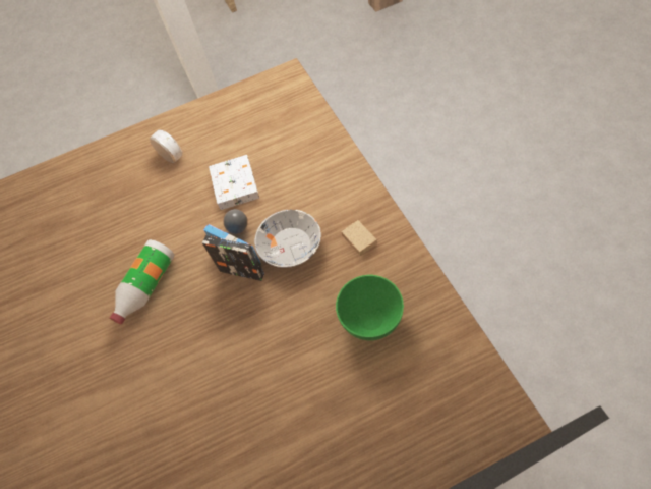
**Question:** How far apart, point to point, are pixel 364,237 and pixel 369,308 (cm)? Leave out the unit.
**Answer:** 16.2

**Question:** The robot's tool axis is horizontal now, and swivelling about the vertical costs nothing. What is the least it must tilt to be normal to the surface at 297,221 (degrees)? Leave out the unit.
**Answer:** 37

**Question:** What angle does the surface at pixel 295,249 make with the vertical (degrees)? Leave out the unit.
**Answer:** 90

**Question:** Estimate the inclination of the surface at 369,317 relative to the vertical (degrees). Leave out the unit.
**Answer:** 90

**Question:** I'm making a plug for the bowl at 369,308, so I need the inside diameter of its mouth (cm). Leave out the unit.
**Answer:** 12.6

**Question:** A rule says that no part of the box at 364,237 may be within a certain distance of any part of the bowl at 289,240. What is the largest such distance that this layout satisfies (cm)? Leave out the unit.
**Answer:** 5.2

